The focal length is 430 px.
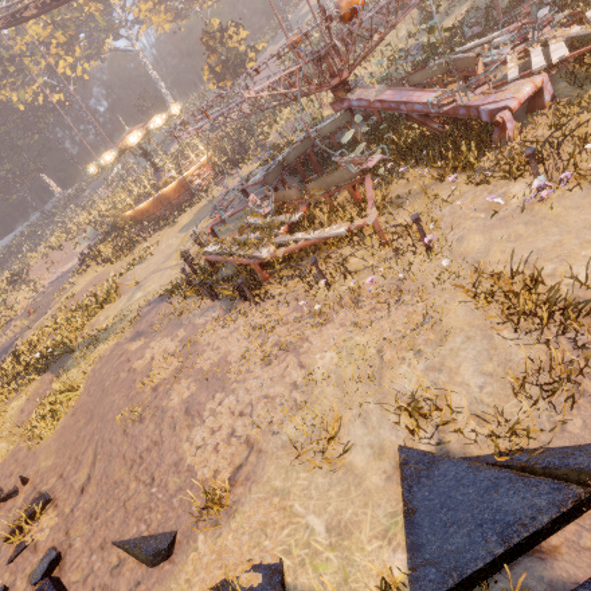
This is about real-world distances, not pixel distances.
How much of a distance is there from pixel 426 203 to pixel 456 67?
284 inches

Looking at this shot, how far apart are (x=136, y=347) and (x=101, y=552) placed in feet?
20.2

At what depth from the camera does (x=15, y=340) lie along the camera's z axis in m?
25.6

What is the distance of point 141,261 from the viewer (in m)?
21.2

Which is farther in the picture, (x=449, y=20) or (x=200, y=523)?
(x=449, y=20)

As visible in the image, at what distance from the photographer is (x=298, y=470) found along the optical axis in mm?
5824

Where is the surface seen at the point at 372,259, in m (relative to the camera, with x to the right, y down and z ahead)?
(1.50, -0.67, 8.87)

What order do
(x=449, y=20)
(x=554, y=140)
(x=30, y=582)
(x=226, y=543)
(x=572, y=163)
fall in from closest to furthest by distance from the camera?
(x=226, y=543) < (x=30, y=582) < (x=572, y=163) < (x=554, y=140) < (x=449, y=20)

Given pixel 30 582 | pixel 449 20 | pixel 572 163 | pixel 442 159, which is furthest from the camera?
pixel 449 20

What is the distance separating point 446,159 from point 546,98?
2.25 metres

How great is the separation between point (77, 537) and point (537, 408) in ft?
24.4

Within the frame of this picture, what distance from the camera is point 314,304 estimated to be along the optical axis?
27.1ft

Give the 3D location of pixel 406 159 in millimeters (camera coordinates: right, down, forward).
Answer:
(2760, -3426, 11607)

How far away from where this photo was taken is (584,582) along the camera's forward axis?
128 inches

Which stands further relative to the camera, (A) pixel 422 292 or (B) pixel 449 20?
(B) pixel 449 20

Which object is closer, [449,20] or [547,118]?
[547,118]

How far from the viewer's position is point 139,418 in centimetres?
855

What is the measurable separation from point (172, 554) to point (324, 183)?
9.03 meters

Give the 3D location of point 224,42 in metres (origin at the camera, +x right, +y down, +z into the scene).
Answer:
(-6.28, -21.60, 38.35)

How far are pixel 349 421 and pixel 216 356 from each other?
3772mm

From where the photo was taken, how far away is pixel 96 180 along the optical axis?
7582 cm

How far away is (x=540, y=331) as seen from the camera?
5374 millimetres

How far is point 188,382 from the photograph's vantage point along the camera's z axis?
28.3 feet
